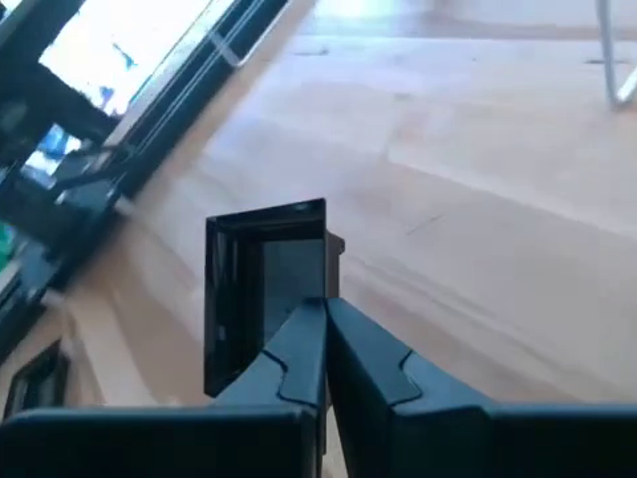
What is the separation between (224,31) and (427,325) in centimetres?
38.0

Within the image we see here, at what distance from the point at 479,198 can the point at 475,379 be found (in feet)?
0.257

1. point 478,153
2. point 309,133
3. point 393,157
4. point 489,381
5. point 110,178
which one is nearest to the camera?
point 489,381

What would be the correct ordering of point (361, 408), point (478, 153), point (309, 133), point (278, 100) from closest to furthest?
point (361, 408) < point (478, 153) < point (309, 133) < point (278, 100)

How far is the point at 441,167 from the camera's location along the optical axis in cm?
21.3

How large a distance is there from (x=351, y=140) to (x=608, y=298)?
159 mm

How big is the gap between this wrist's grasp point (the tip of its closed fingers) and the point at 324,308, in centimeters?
1.3

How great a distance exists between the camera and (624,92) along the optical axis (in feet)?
0.594

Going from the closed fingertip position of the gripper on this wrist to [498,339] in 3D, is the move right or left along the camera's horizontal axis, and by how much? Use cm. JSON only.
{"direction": "right", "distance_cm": 6.1}

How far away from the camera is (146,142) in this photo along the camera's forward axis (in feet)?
1.319

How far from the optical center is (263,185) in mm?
290

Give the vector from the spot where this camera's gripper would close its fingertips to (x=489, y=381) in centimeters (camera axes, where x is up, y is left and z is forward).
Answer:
(-3.0, -5.6, 4.3)

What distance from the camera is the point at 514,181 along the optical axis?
0.188 metres

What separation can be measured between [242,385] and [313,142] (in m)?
0.235

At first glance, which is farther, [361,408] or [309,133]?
[309,133]

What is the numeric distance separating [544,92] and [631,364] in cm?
12.5

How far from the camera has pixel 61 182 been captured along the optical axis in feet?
1.223

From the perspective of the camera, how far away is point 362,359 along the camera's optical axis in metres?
0.073

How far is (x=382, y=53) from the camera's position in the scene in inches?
11.42

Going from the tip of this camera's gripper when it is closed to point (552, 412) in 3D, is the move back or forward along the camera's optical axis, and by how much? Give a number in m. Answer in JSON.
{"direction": "back", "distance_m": 0.073}

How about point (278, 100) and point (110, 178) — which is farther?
point (110, 178)

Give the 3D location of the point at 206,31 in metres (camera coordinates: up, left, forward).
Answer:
(0.218, 0.118, 0.444)

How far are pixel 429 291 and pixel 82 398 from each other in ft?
0.802

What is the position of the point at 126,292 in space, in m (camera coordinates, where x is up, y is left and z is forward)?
(-0.041, 0.147, 0.319)

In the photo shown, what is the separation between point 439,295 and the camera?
0.179 meters

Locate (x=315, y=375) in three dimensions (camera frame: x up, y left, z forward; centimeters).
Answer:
(-2.1, 0.1, 6.6)
